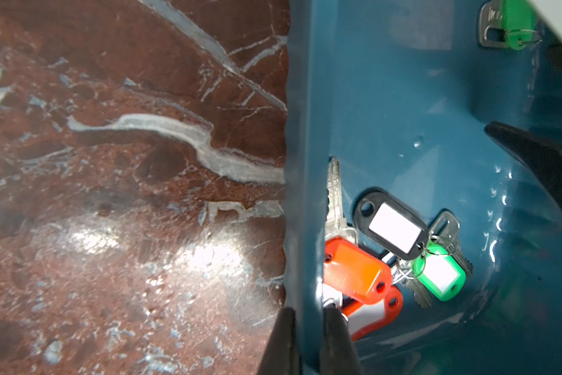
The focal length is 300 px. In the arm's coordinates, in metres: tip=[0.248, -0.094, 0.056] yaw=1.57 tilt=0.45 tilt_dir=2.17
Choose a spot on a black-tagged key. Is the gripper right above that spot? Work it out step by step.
Black-tagged key: pixel (384, 218)
Going straight down, the gripper lands at: (271, 250)
Gap right in the image: about 0.056 m
Gap up in the image: about 0.009 m
Image right, in the arm's axes = (cos(yaw), sin(yaw)) = (cos(1.57), sin(1.57)) = (0.001, 1.000)
Image up, in the arm's axes = (-sin(yaw), cos(yaw)) = (-1.000, 0.001)
Move = gap right * image right + gap up * image up = 0.056 * (0.001, 1.000) + 0.009 * (-1.000, 0.001) = (-0.009, 0.056) m
Goal = tip + move = (0.248, -0.094) + (-0.009, 0.056) = (0.239, -0.038) m
Distance to move = sqrt((-0.009)^2 + 0.056^2) = 0.057 m
Lined up (within 0.02 m)? 0.057 >= 0.02, so no
